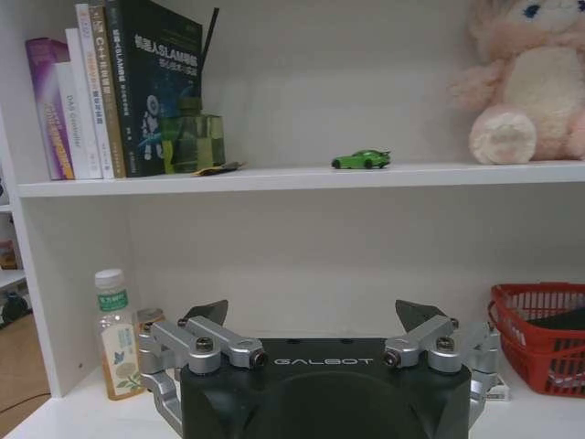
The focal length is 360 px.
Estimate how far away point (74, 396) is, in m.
0.578
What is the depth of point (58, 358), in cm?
57.3
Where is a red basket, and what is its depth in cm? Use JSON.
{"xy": [544, 334], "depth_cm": 49.8}
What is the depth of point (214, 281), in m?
0.755
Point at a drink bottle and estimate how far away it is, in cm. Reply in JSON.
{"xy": [115, 334], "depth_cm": 54.5}
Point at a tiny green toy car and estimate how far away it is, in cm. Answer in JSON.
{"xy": [361, 160], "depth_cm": 47.3}
